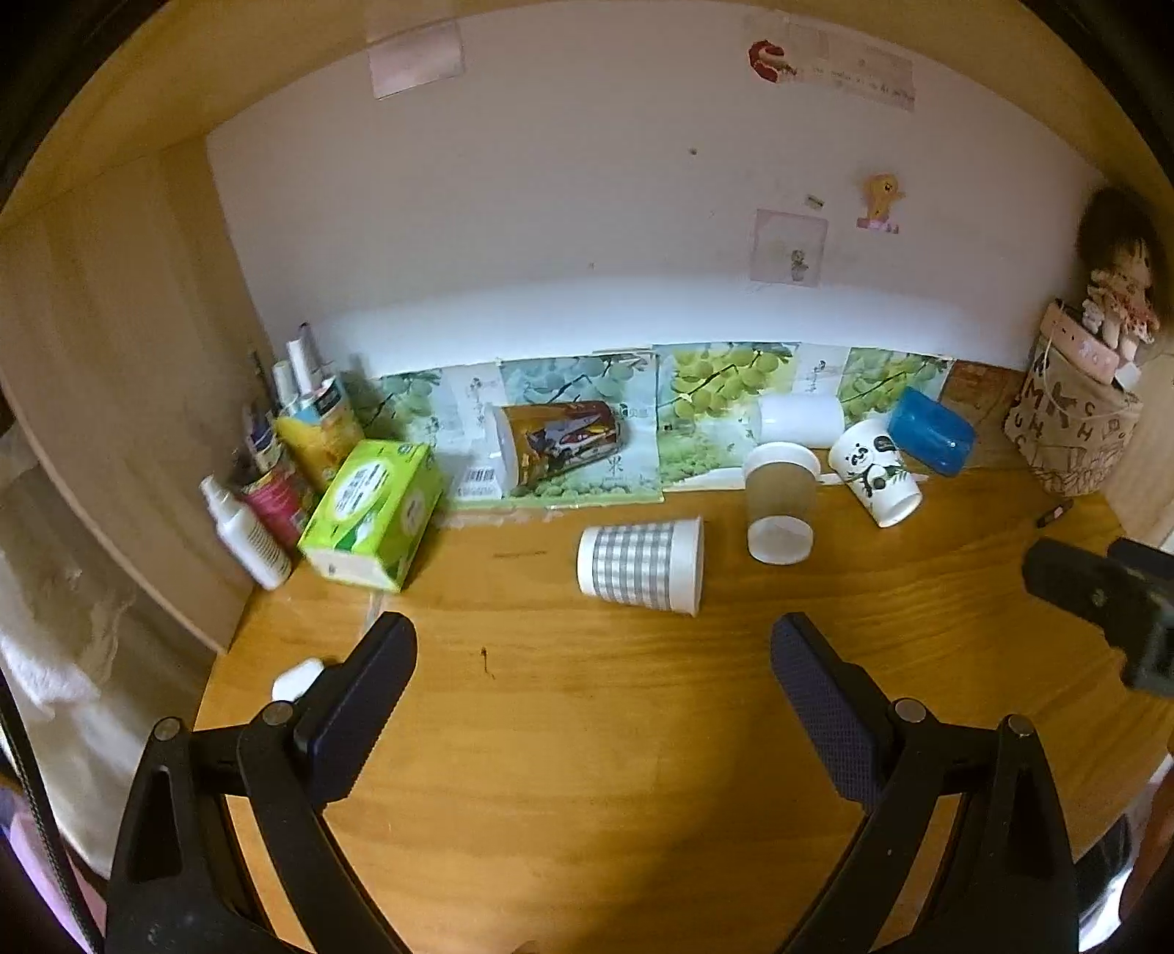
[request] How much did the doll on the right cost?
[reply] Can't tell from the photo.
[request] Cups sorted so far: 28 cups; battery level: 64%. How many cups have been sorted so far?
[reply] 28 cups
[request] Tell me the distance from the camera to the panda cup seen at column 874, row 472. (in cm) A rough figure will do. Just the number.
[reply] 34
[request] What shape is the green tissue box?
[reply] It is a rectangular box.
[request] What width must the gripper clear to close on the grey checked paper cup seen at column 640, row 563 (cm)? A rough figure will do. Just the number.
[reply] 6
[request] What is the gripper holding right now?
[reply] The gripper is open and isn't holding anything.
